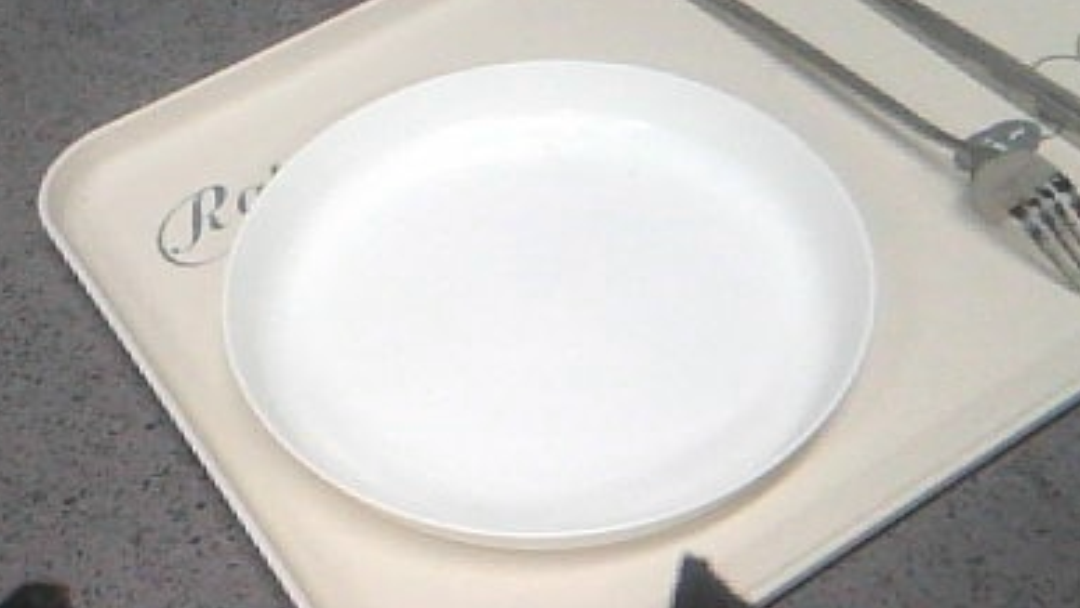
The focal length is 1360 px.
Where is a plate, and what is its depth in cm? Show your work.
Position in the image: (545, 305)
Edge pixels: (224, 304), (872, 304)
Size in pixels = 872 - 224 = 648 px
True size ≈ 18.2 cm
Distance = focal length * true size / size in pixels = 1360 * 18.2 / 648 = 38.2 cm
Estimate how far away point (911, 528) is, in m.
0.348
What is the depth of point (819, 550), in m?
0.342
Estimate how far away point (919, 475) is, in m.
0.355
